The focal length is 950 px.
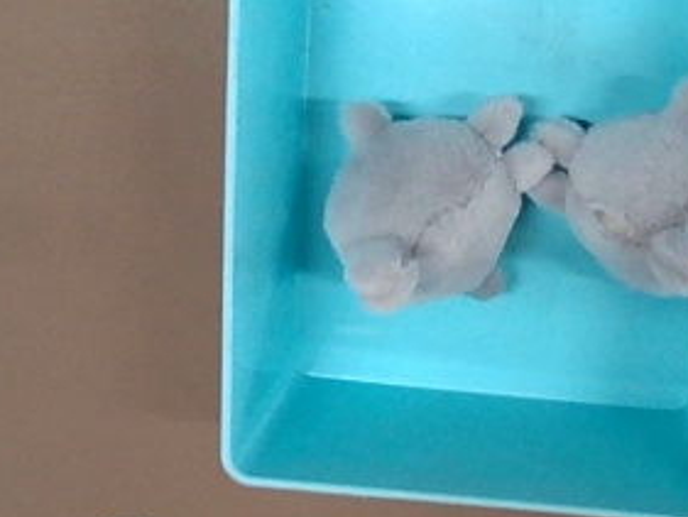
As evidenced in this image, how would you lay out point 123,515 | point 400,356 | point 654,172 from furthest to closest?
point 123,515 > point 400,356 > point 654,172

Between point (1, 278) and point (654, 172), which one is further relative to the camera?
point (1, 278)

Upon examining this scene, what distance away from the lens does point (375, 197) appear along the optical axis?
17.17 inches

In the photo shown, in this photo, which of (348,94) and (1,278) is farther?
(1,278)

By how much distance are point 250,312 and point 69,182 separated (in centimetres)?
14.3

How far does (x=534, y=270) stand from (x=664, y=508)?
14.0 cm

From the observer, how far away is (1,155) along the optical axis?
53.0 cm

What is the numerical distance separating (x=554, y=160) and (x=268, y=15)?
5.95 inches

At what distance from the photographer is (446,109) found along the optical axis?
0.484 metres

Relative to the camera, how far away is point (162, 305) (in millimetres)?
540

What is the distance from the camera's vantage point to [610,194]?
42.2cm

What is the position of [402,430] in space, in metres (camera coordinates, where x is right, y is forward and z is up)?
(0.031, 0.490, -0.087)

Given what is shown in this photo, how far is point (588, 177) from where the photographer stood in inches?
16.99

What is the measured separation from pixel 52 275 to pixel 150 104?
0.368 ft

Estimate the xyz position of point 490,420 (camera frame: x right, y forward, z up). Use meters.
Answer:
(0.078, 0.501, -0.086)

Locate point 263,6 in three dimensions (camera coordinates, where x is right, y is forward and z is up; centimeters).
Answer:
(-3.4, 41.5, 10.9)

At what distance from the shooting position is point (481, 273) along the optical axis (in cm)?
46.0

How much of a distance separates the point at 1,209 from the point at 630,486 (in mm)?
358

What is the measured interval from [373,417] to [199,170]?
0.519 ft

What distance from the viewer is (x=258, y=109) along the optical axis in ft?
1.392

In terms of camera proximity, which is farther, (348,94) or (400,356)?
(400,356)

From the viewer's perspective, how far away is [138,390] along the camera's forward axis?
0.558 metres

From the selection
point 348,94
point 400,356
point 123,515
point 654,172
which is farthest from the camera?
point 123,515
